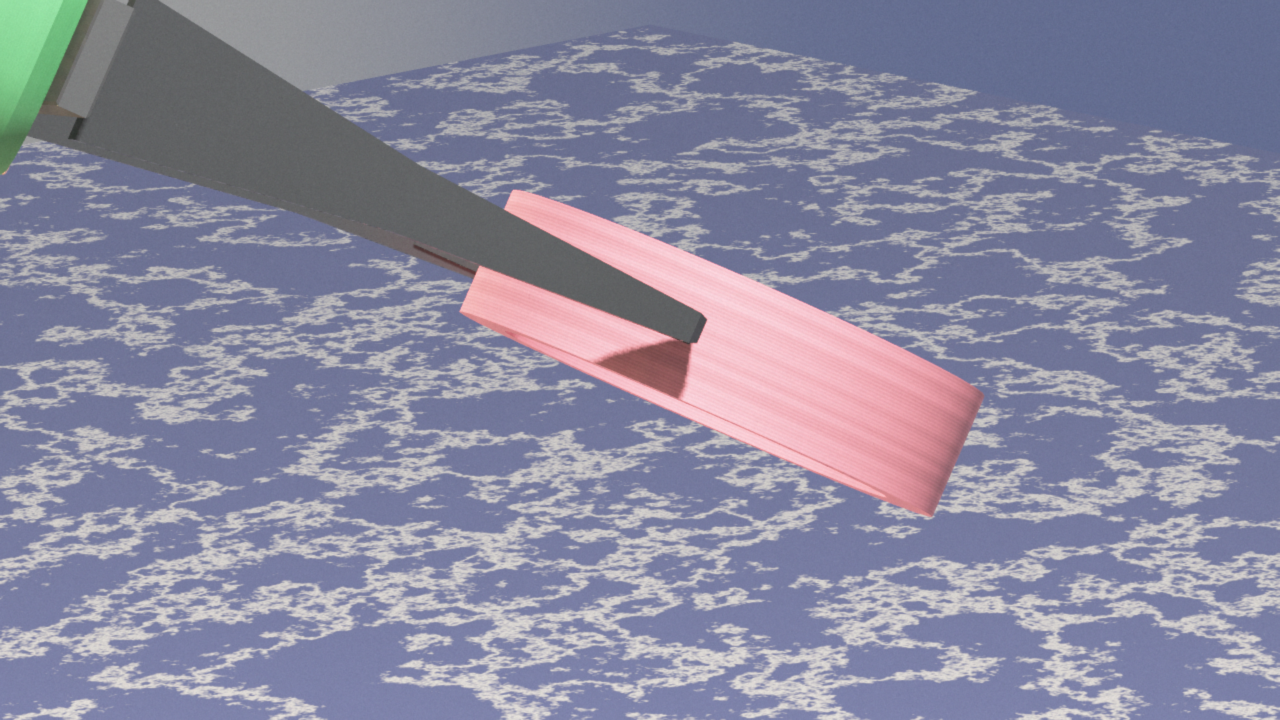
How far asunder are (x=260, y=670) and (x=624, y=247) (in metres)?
3.417

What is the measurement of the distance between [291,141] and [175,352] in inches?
175.78

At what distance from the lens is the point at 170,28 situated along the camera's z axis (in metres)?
0.892

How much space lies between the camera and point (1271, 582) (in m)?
4.441

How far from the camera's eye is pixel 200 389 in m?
5.200

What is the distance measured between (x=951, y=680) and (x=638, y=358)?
3316 millimetres

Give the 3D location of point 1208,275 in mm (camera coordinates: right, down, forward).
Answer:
(582, -87, 5471)

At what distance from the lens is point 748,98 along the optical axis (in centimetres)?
641.8

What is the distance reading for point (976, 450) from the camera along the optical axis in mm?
4870

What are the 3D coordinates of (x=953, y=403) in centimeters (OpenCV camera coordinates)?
(5.6, 0.8, 95.2)

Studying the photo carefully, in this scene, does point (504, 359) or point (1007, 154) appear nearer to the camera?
point (504, 359)

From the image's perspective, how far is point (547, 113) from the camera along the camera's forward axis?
6384 mm

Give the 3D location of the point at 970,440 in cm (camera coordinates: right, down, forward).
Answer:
(30.3, 7.4, 490.4)

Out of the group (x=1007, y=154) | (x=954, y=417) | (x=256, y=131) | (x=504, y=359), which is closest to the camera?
(x=256, y=131)

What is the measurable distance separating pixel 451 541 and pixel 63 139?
12.043ft

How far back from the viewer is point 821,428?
932 millimetres

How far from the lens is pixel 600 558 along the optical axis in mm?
4590

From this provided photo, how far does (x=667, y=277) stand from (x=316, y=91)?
5661 mm

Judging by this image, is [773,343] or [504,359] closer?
[773,343]

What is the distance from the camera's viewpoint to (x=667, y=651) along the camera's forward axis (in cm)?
433.0

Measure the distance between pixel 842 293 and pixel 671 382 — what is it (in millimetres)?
4541

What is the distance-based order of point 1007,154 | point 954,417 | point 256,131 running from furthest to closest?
point 1007,154
point 954,417
point 256,131
